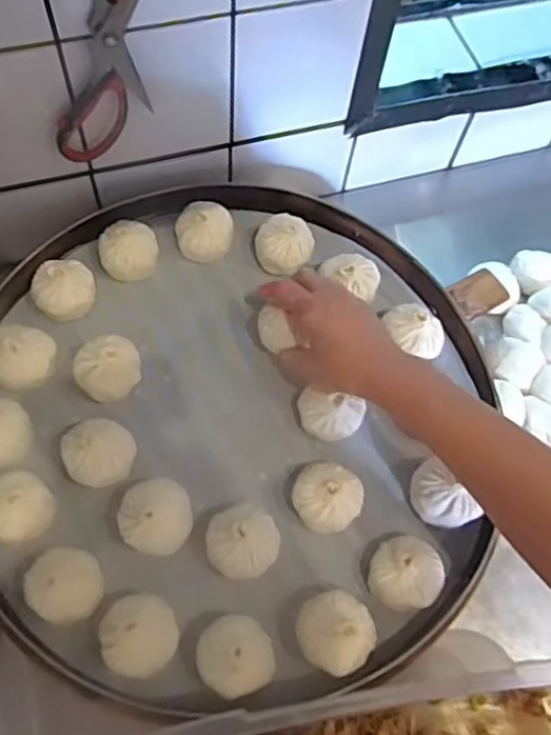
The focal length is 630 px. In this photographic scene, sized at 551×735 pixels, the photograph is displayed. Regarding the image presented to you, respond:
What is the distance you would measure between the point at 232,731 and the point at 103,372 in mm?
307

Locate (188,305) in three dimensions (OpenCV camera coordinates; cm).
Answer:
(-9.1, -6.4, 65.5)

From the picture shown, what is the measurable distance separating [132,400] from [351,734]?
0.347 m

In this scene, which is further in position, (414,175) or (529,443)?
(414,175)

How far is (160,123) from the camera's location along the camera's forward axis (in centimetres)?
66.3

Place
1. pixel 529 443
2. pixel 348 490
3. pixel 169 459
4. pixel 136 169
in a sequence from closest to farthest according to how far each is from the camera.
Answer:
pixel 529 443
pixel 348 490
pixel 169 459
pixel 136 169

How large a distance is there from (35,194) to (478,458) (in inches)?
21.19

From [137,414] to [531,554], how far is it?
0.363 metres

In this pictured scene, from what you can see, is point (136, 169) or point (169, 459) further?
point (136, 169)

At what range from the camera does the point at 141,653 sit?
1.556 ft

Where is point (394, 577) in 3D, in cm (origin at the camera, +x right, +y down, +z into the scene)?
(9.5, 16.8, 50.7)

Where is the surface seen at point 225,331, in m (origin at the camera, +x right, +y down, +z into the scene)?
(-0.051, -0.037, 0.645)

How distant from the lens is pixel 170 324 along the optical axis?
2.116 feet

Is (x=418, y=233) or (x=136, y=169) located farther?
(x=418, y=233)

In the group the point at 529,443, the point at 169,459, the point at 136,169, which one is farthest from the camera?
the point at 136,169

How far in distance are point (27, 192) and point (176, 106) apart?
186mm

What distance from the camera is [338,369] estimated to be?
51.3cm

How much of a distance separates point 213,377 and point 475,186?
456 mm

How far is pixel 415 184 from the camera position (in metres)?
0.834

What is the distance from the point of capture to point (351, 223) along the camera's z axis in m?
0.674

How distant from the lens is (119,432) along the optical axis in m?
0.553

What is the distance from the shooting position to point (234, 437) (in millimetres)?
601

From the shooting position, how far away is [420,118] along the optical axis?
0.729 metres
